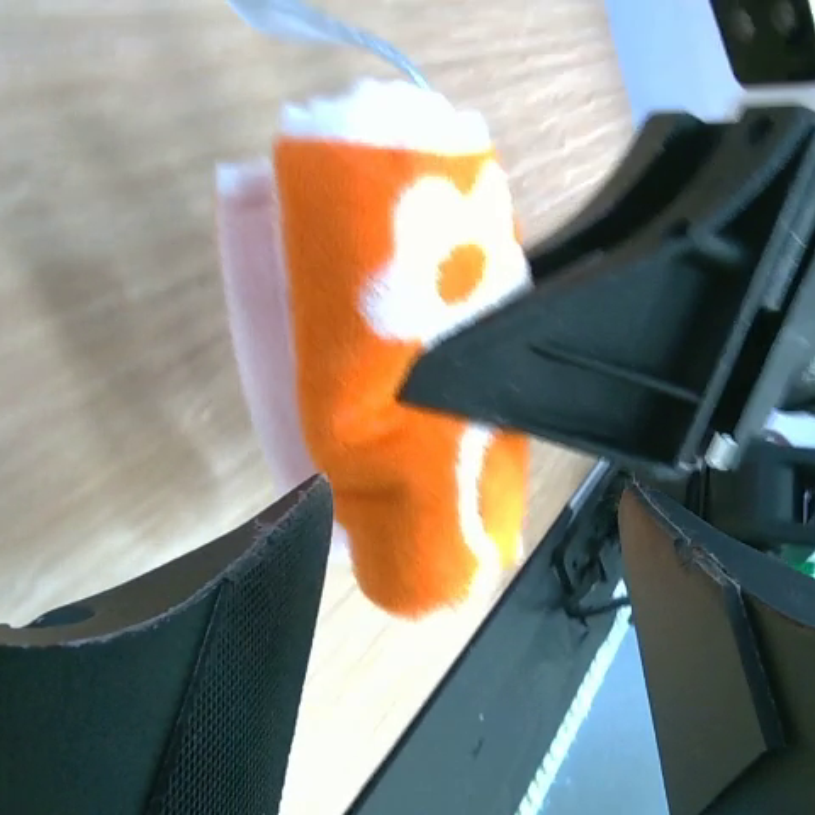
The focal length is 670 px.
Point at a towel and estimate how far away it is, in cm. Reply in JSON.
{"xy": [396, 236], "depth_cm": 14.2}
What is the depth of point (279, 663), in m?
0.108
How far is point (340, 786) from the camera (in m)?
0.296
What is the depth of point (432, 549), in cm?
16.7
